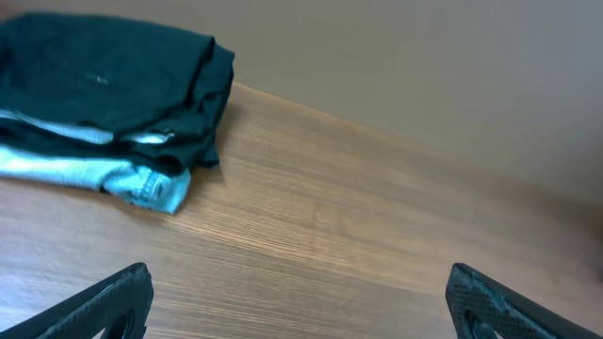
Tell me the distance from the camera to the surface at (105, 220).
271 millimeters
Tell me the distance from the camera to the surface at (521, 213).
578 millimeters
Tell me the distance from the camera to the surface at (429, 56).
549 millimeters
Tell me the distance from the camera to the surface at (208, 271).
268 millimeters
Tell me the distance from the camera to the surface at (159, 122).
320 millimeters
